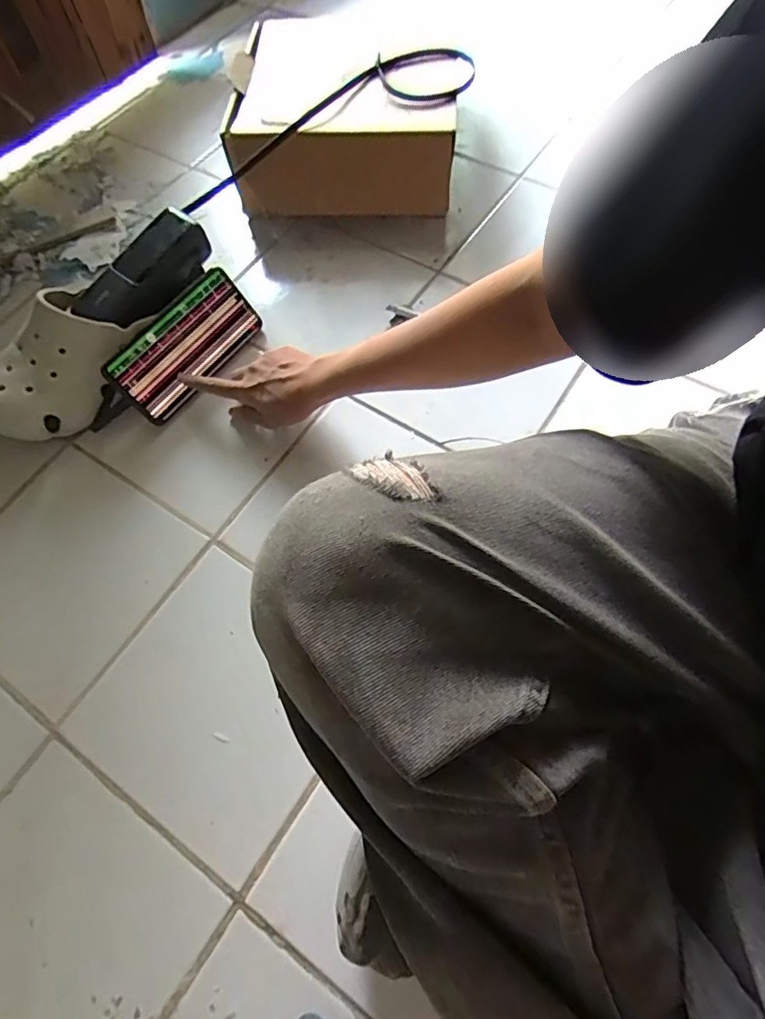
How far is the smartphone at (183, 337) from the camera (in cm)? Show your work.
Edges: (127, 399), (242, 292)
True span parallel to the image plane ≈ 16.2 cm
Apparent span = sqrt((242 - 127)^2 + (399 - 292)^2) = 157 px
Focal length ≈ 540 px
Distance = focal length * true span / apparent span = 540 * 16.2 / 157 = 55.7 cm
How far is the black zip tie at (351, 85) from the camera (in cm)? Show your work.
Edges: (186, 205), (471, 82)
True span parallel to the image plane ≈ 35.6 cm
Apparent span = sqrt((471 - 186)^2 + (205 - 82)^2) = 310 px
Distance = focal length * true span / apparent span = 540 * 35.6 / 310 = 62.0 cm
